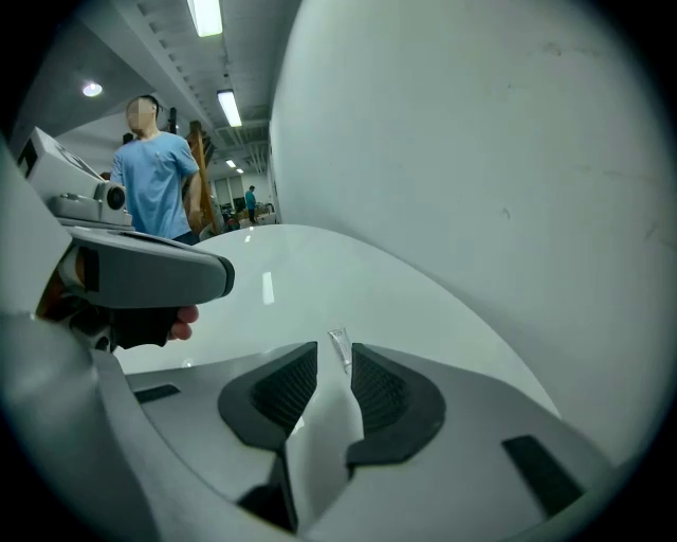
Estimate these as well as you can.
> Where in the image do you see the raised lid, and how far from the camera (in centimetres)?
I can't spot any raised lid.
